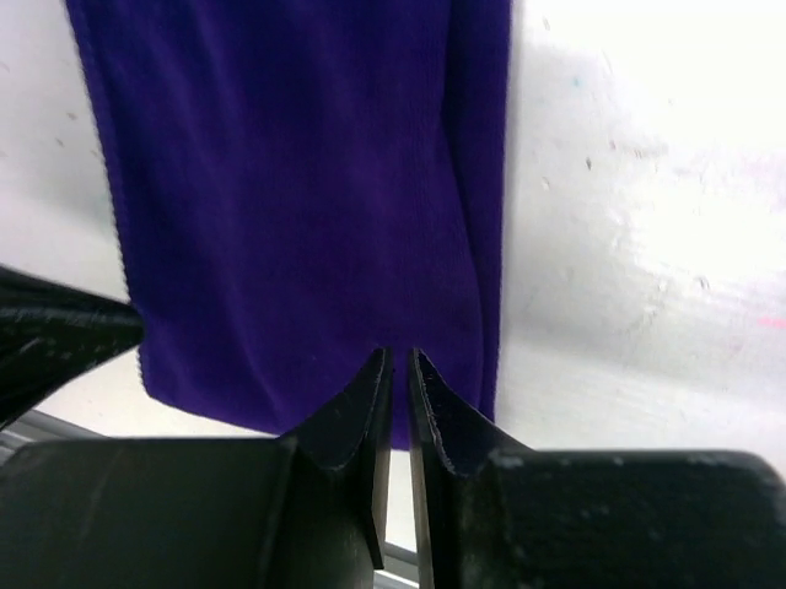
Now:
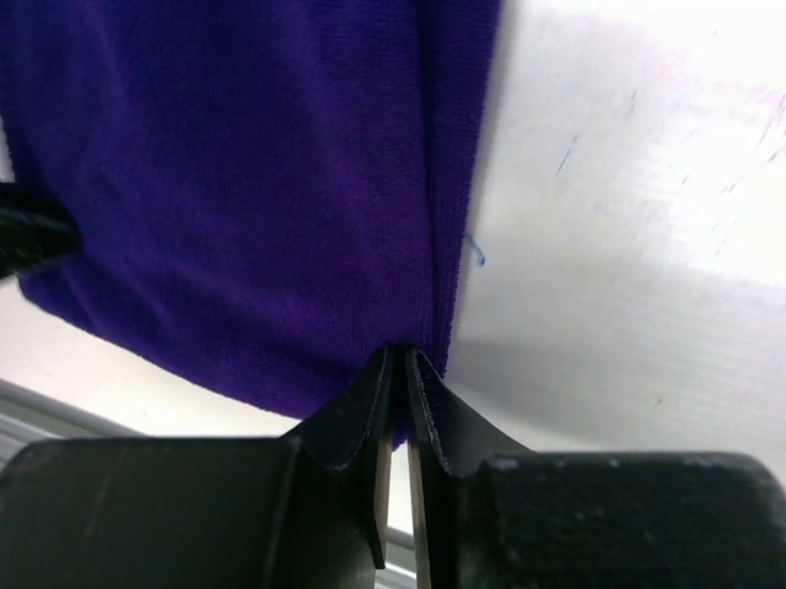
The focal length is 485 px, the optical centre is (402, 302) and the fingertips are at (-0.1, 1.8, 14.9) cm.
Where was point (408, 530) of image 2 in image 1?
[410, 547]
